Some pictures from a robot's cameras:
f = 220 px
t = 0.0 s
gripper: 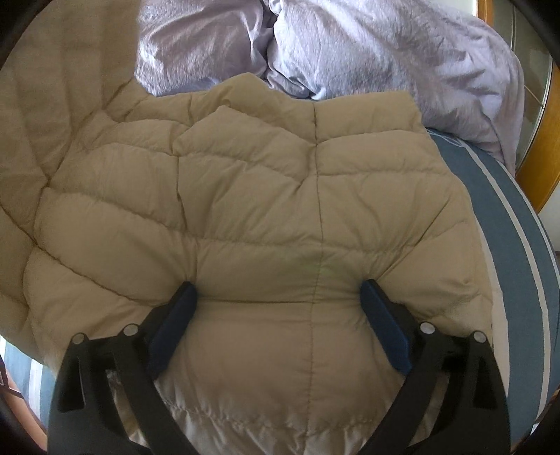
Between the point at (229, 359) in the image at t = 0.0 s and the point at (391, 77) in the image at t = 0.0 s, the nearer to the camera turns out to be the point at (229, 359) in the image at t = 0.0 s.
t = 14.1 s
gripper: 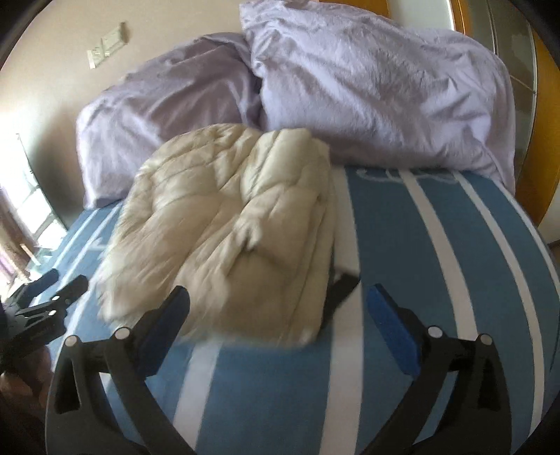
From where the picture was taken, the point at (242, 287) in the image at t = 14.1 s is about 13.5 cm away.
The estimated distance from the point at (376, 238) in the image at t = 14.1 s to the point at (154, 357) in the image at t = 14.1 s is 24.9 cm.
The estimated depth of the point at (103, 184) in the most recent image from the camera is 39.9 cm.
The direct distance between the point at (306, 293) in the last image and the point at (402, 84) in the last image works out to 35.1 cm.
